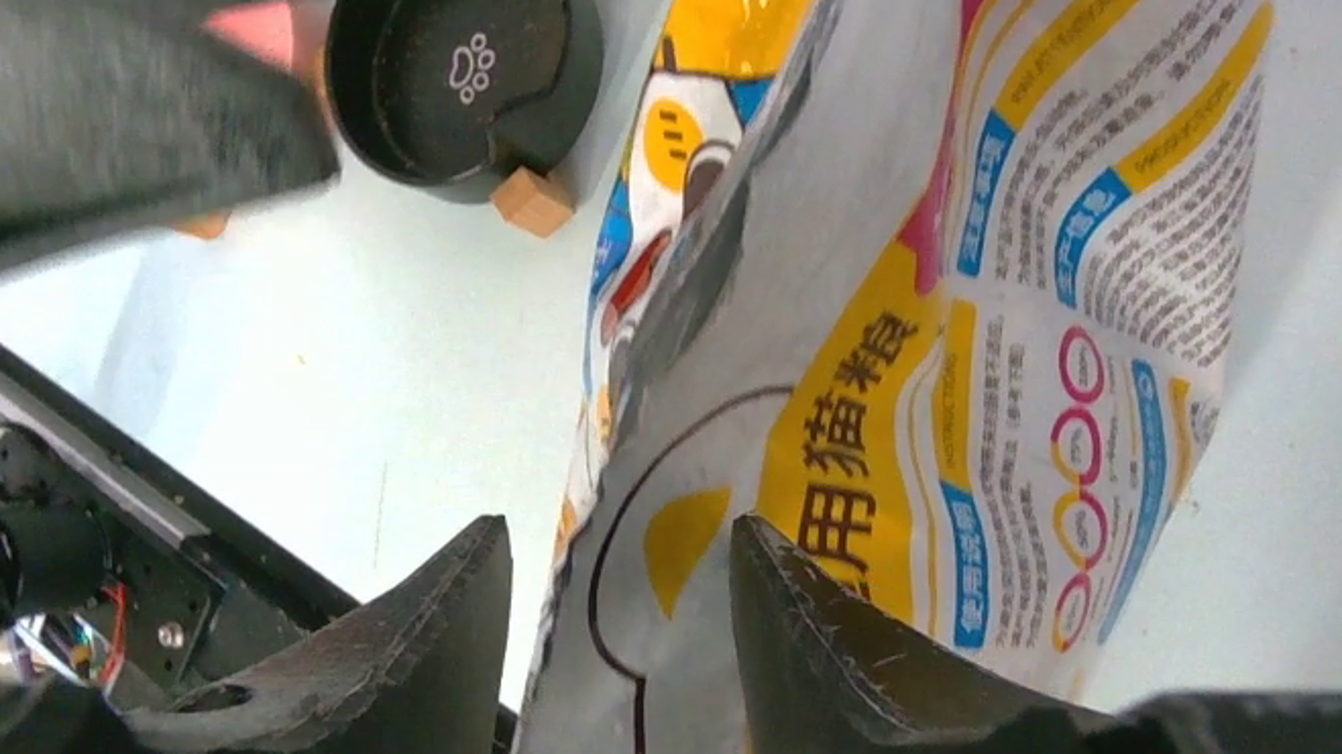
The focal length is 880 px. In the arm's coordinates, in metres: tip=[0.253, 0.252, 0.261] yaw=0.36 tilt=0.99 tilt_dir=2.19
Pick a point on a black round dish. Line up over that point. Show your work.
Black round dish: pixel (467, 47)
Going straight down, the gripper lands at: (619, 530)
Gap right in the image ≈ -0.165 m
Gap up in the image ≈ 0.216 m
Image right, in the arm's axes = (cos(yaw), sin(yaw)) = (cos(0.36), sin(0.36)) = (0.936, 0.352)
Image up, in the arm's axes = (-sin(yaw), cos(yaw)) = (-0.352, 0.936)
Move = gap right × image right + gap up × image up = -0.165 × (0.936, 0.352) + 0.216 × (-0.352, 0.936) = (-0.230, 0.144) m
Goal = tip + move = (0.253, 0.252) + (-0.230, 0.144) = (0.023, 0.396) m
Distance to move = √((-0.230)² + 0.144²) = 0.271 m
Lined up before the move (within 0.02 m)? 0.271 ≥ 0.02, so no
